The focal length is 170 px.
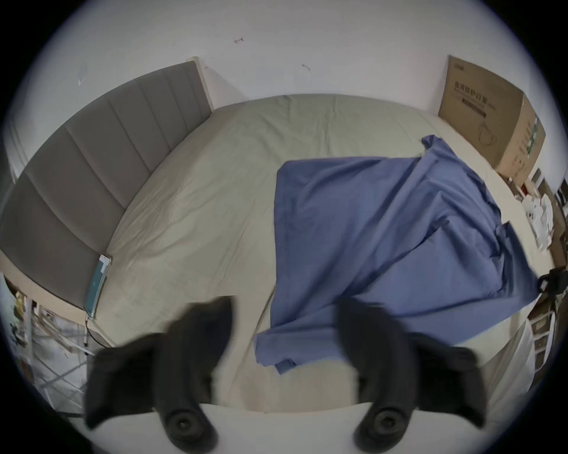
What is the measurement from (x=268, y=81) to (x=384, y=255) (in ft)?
3.330

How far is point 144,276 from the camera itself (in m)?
0.227

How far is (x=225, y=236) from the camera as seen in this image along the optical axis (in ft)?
0.843

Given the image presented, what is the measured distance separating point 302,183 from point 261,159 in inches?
5.30

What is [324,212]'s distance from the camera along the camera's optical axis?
25.7 centimetres

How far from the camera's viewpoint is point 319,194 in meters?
0.277

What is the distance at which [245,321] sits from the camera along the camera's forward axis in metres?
0.182

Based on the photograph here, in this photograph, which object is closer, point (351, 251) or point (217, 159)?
point (351, 251)

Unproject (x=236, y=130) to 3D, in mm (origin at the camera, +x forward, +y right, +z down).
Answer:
(506, -166, -338)

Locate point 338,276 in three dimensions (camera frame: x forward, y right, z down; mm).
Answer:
(197, 67, 60)

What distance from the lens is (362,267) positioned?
20.0cm

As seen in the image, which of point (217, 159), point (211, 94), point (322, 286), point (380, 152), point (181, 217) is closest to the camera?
point (322, 286)

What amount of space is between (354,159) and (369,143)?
0.397 ft

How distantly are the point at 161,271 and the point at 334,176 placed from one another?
0.353 meters

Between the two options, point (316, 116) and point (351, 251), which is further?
point (316, 116)

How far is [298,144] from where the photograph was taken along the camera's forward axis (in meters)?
0.390

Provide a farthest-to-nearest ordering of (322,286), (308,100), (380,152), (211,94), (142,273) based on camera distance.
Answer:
(211,94) > (308,100) > (380,152) > (142,273) > (322,286)

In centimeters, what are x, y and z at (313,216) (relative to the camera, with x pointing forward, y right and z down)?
(25.5, 4.5, -1.7)

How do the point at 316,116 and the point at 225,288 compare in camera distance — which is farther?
the point at 316,116

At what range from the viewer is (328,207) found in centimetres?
26.1

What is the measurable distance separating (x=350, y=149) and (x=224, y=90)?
889 millimetres

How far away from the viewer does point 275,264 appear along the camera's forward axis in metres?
0.221

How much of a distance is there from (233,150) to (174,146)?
36.1cm
